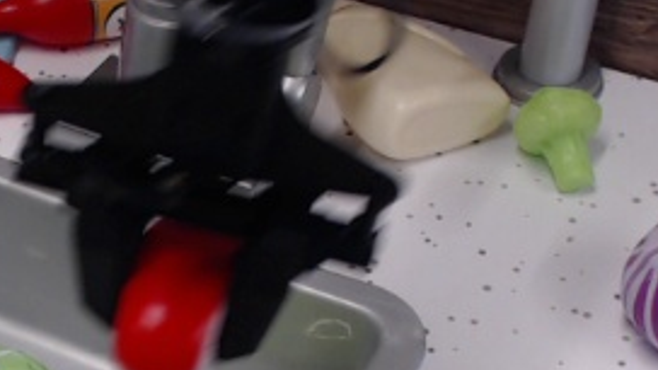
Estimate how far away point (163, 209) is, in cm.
39.5
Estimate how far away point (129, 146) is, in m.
0.376
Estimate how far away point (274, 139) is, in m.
0.385
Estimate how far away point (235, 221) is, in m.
0.393
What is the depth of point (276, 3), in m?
0.332
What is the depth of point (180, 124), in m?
0.366
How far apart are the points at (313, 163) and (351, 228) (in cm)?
2.3
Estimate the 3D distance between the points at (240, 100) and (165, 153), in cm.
2.7
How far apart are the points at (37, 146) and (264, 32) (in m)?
0.081
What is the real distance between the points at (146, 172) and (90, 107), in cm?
2.5
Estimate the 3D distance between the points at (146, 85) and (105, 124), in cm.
2.1
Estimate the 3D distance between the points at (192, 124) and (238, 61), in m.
0.023
